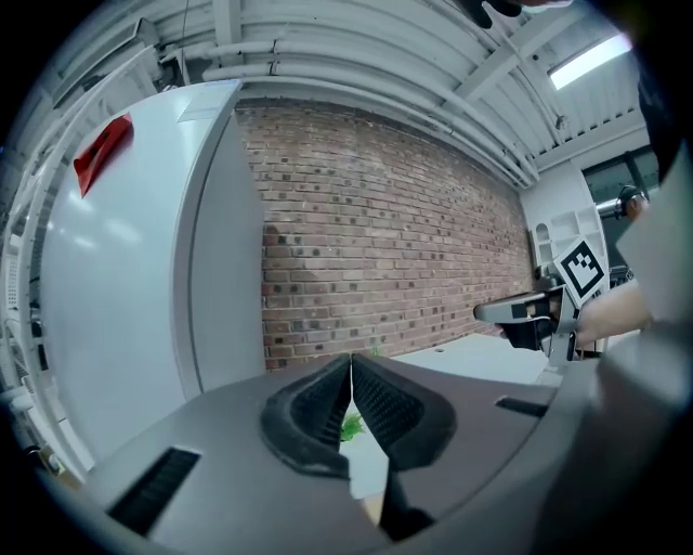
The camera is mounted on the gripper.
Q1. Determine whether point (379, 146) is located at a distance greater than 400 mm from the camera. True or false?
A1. true

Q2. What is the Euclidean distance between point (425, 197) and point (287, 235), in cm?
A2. 93.5 cm

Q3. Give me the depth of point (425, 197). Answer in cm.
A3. 101.0 cm

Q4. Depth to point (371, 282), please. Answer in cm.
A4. 84.2 cm

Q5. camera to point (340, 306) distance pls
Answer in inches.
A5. 30.9 in

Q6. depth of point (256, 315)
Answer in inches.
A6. 20.9 in

